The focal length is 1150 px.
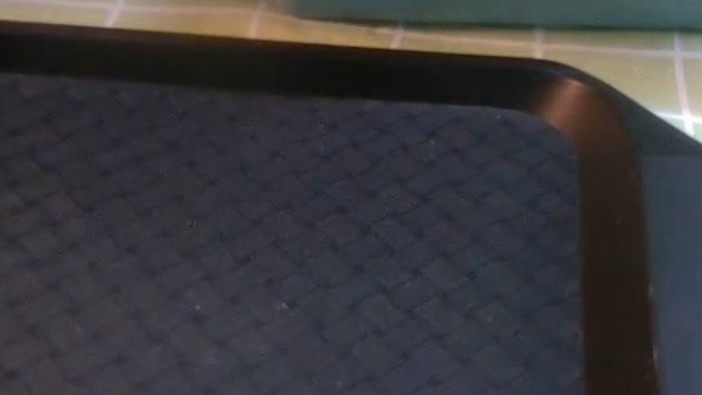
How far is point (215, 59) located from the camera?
1.205ft

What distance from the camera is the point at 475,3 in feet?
1.285

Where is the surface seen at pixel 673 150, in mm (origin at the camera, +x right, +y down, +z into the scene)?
(91, -14, 317)

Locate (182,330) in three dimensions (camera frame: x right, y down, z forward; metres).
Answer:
(-0.040, 0.033, 0.290)

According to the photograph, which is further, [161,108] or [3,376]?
[161,108]

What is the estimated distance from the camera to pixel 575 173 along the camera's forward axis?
32.9 cm

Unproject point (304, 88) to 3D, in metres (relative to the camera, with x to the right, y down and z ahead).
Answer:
(-0.014, -0.034, 0.365)

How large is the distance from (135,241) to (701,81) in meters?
0.184

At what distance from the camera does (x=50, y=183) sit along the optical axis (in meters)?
0.336

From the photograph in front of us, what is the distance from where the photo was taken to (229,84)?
0.368 metres

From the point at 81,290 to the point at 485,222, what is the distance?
0.105 meters

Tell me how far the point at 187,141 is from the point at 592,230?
0.122m

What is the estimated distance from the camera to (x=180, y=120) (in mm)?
356

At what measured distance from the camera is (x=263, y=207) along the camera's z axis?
324mm

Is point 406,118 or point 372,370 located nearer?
point 372,370

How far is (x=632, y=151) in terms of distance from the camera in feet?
1.047

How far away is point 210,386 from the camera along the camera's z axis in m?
0.276

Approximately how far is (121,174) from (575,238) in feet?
0.422

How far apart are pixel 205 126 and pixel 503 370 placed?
129 mm

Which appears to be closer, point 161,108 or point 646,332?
point 646,332

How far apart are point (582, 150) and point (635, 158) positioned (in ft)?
0.074
